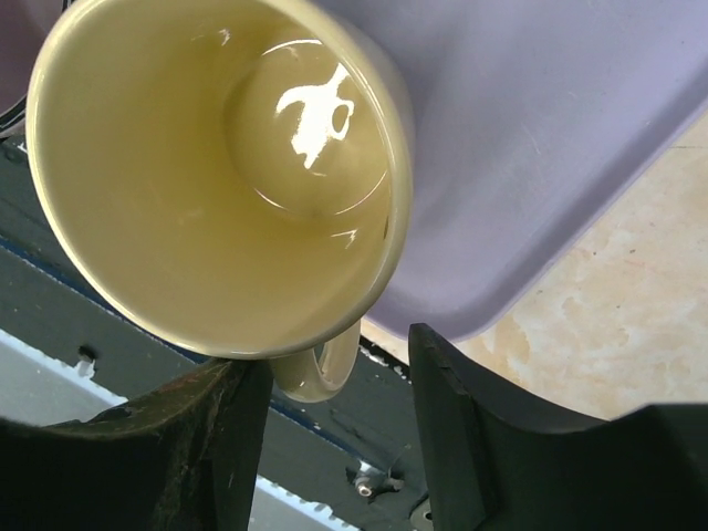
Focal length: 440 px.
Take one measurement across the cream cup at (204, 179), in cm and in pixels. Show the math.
True span ≈ 8.0 cm
Endpoints: (33, 179), (410, 179)
Span in the image = 410 - 33 = 377 px
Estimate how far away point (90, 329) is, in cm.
22.7
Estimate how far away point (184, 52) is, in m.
0.123
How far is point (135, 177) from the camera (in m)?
0.120
